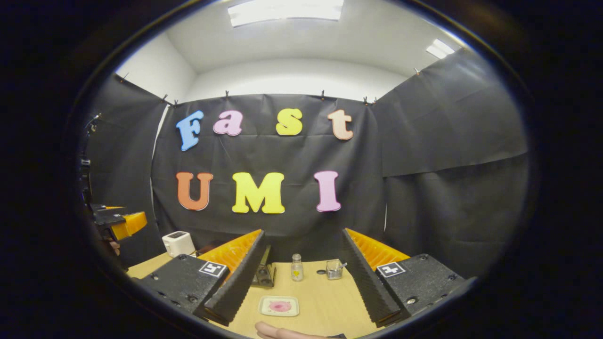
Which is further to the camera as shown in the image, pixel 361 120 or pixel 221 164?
pixel 361 120

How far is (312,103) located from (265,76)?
23.56 inches

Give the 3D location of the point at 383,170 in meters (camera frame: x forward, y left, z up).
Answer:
(1.058, -0.622, 0.019)

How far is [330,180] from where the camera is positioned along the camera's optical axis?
3.333 ft

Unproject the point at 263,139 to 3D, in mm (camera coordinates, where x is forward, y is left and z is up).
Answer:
(1019, 274, 265)

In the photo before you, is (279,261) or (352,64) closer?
(279,261)

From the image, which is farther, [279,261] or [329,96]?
[329,96]

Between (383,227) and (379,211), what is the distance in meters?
0.158

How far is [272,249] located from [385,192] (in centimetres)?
94.0

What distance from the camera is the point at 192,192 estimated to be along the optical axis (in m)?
0.845

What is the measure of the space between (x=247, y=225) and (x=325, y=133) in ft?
3.026

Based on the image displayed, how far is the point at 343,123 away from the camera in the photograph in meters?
1.105

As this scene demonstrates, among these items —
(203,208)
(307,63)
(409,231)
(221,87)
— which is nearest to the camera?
(409,231)

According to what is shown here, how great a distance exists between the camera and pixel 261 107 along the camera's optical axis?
3.443ft

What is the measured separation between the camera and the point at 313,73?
1.281 metres

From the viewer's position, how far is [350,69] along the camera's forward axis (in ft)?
4.455

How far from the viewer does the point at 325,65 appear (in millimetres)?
1347

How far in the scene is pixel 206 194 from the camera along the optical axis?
0.875 metres

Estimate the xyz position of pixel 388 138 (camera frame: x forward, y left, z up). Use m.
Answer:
(0.997, -0.656, 0.299)

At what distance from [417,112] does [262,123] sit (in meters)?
1.090

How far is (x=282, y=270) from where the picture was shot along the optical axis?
699mm

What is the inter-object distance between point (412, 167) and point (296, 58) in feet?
5.820

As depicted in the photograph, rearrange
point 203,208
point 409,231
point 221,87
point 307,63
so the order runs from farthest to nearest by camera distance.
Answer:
point 307,63, point 221,87, point 203,208, point 409,231
